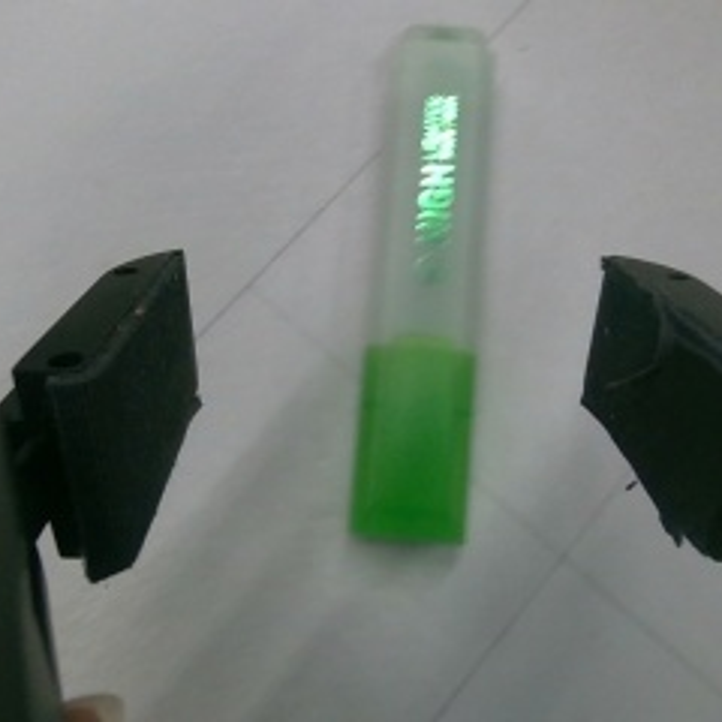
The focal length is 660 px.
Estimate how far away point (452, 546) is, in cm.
13.6
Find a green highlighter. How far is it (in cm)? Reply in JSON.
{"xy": [419, 302], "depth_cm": 15.0}
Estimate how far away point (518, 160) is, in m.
0.159
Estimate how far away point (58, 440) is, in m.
0.076
